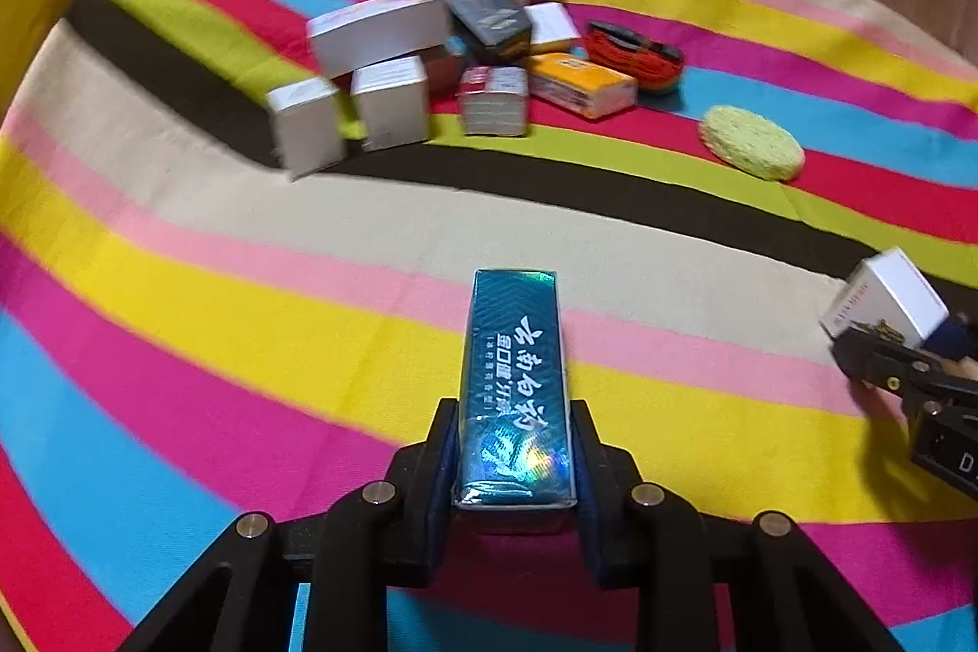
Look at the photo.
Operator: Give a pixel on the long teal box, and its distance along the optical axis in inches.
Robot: x=516, y=375, 4.4 in
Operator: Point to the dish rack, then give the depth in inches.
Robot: No dish rack in view, so I can't say.
